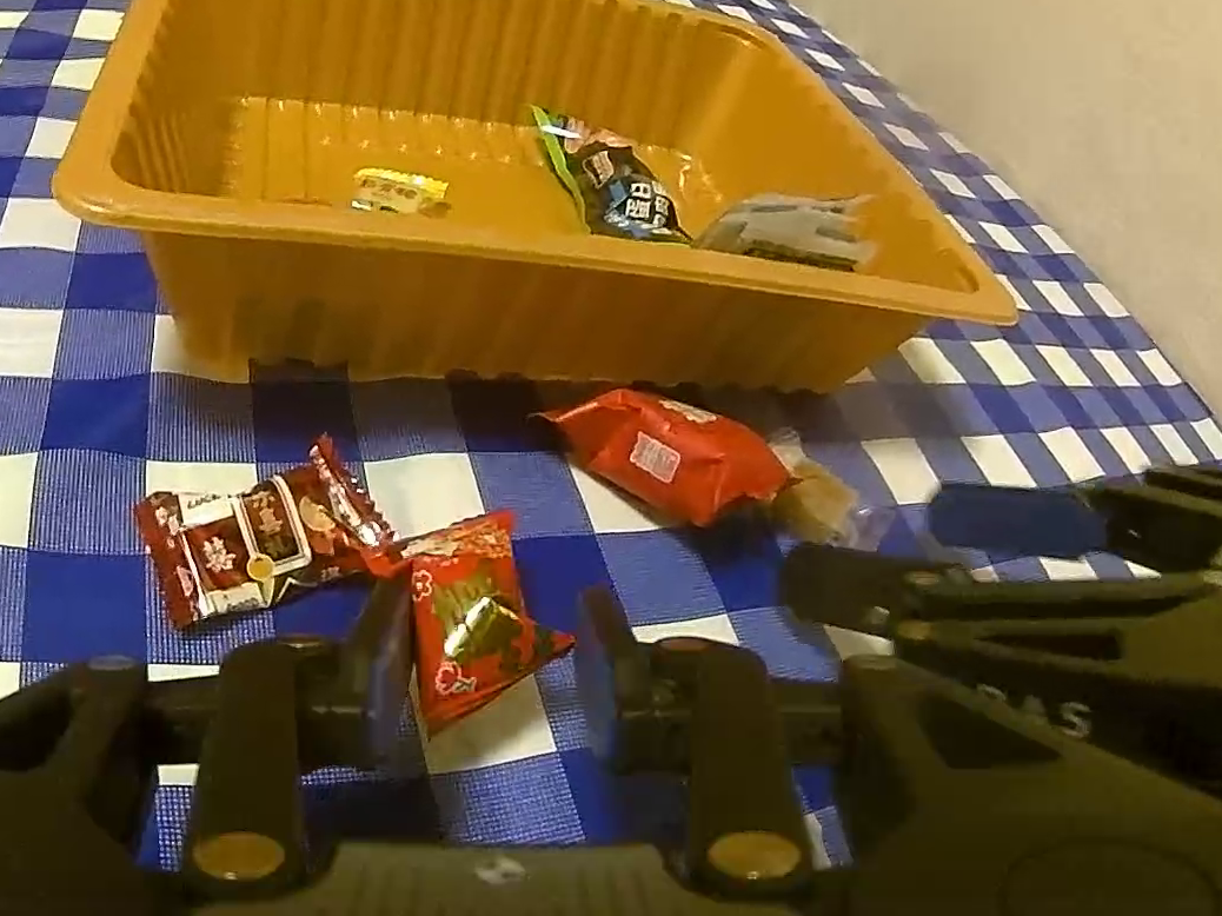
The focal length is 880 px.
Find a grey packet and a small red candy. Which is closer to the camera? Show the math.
Grey packet: at (792, 230), depth ≈ 21.4 cm
Small red candy: at (469, 618), depth ≈ 15.1 cm
Comparison: 15.1 < 21.4
Closer to the camera: small red candy
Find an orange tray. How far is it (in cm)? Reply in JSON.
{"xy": [522, 342], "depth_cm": 23.5}
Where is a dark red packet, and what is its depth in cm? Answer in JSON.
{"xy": [257, 548], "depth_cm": 18.1}
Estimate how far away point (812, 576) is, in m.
0.19
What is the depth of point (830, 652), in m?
0.21
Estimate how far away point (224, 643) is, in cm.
17.3
